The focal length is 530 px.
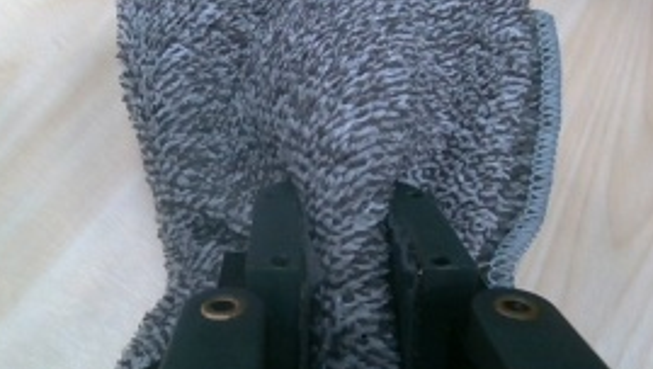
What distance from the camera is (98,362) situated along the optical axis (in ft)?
0.381

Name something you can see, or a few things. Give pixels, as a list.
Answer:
- cloth (345,93)

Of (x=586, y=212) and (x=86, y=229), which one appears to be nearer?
(x=86, y=229)

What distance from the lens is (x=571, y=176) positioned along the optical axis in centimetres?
16.0

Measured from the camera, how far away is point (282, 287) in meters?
0.069

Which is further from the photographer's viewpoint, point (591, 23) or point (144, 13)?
point (591, 23)

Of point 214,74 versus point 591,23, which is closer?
point 214,74

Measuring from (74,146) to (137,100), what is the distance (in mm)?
36

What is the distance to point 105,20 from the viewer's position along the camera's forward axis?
154mm

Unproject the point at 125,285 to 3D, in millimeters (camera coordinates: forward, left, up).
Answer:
(124, 49, -24)

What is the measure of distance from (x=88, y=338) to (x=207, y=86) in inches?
2.54

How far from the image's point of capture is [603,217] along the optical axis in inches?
6.16

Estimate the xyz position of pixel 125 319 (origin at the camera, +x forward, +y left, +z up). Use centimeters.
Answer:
(12.1, 4.8, -3.2)

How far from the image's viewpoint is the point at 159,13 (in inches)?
5.06

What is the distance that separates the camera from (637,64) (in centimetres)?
18.4

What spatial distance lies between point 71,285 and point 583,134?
153 millimetres

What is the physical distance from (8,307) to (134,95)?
0.190 feet

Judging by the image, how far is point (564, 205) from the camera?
0.511 ft
